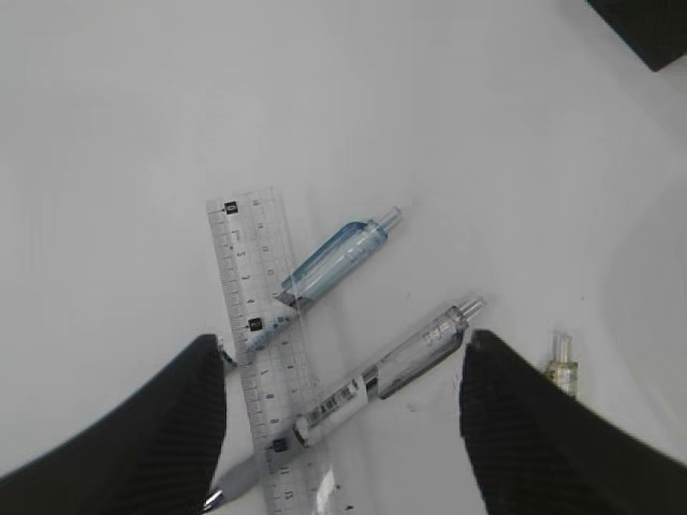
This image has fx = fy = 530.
### Does the direction the gripper faces take it within 0.05 m of the ruler at x=263, y=355?
no

### How much approach distance remains between the fingertips and the ruler at x=263, y=355 in m?
0.085 m

